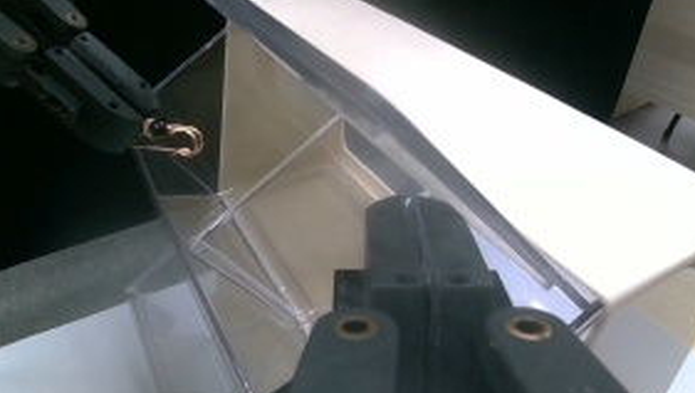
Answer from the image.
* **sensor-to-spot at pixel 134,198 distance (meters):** 1.37
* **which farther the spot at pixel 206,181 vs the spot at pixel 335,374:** spot at pixel 206,181
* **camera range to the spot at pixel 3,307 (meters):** 1.33
